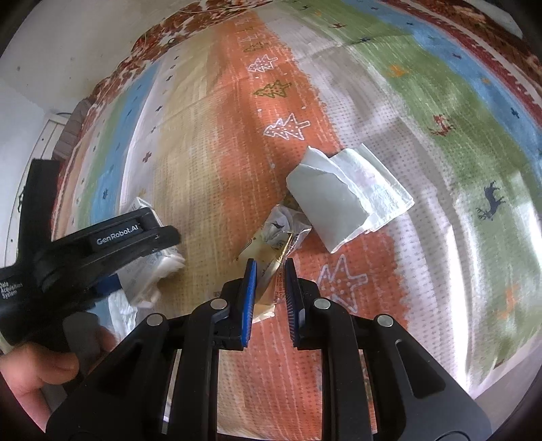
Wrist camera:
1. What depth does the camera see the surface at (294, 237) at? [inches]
5 inches
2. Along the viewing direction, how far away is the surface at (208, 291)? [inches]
6 inches
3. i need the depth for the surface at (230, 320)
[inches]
3 inches
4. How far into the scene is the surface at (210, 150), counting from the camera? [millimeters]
207 millimeters
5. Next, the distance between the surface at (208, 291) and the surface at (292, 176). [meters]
0.11 meters
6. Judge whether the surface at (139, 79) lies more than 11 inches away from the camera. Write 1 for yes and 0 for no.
1
